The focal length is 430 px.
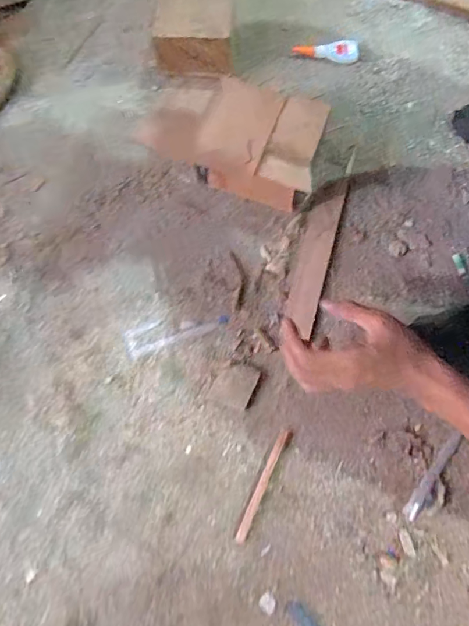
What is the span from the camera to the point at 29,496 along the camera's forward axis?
21.14 inches

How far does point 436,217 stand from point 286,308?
243 mm

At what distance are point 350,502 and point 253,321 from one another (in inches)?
8.82

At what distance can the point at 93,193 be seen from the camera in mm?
595

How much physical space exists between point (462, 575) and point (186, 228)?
0.50 meters

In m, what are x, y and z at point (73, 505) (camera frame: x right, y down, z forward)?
(-0.175, 0.203, 0.534)

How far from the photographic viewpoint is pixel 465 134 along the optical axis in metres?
0.58

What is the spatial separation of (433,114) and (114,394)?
0.59 m

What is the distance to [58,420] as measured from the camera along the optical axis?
55.3 cm

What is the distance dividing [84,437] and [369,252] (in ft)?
1.37

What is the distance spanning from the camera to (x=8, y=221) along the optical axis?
59.8 centimetres

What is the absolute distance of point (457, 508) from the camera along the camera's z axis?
1.615ft

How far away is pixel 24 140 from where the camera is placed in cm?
61.5

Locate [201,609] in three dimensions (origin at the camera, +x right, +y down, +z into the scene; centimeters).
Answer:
(-2.9, 29.3, 50.3)

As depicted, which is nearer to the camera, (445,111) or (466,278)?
(466,278)

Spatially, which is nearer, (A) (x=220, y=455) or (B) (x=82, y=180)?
(A) (x=220, y=455)

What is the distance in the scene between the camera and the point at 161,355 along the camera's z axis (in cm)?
55.6

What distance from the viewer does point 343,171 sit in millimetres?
581

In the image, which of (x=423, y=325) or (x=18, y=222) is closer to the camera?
(x=423, y=325)

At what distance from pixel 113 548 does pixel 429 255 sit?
50.5 centimetres

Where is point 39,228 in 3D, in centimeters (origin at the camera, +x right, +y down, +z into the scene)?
(-26.3, -12.3, 59.4)
